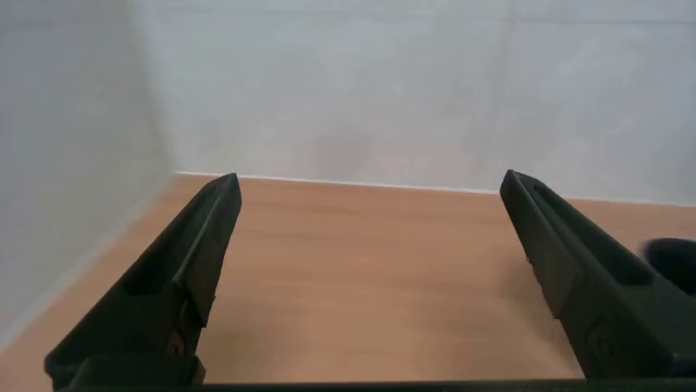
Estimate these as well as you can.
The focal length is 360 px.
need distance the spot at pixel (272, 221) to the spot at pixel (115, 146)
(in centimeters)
36.1 centimeters.
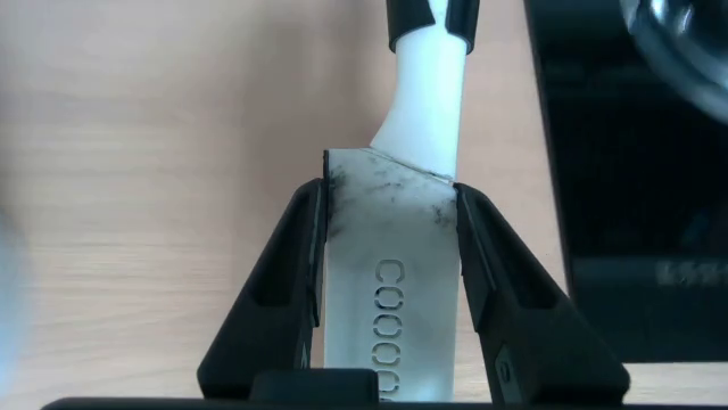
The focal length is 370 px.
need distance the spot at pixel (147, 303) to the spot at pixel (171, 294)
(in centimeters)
1.5 centimeters.
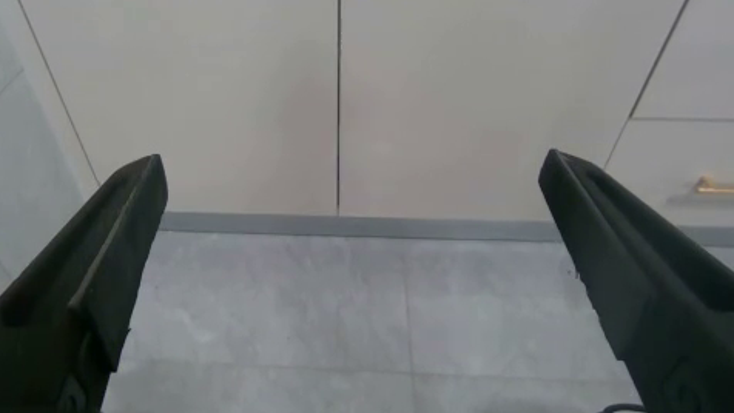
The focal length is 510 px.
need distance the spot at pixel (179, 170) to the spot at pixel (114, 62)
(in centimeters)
20.7 centimeters.
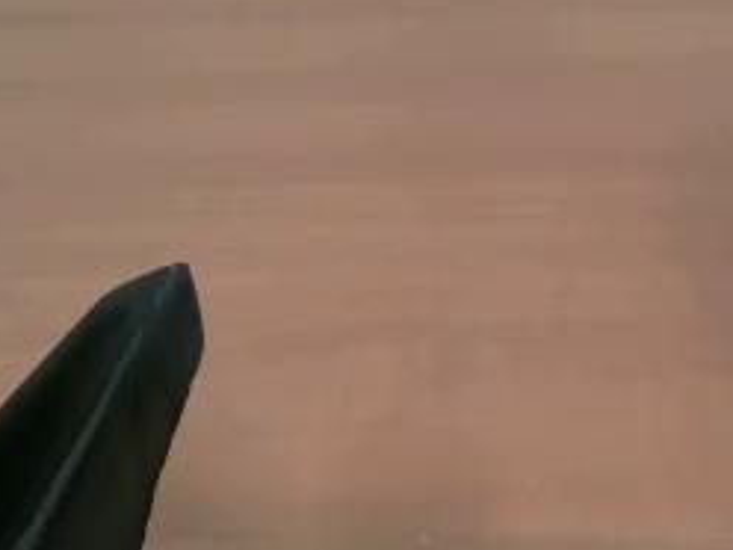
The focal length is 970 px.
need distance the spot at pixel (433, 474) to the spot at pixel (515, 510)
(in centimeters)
3.9 centimeters.
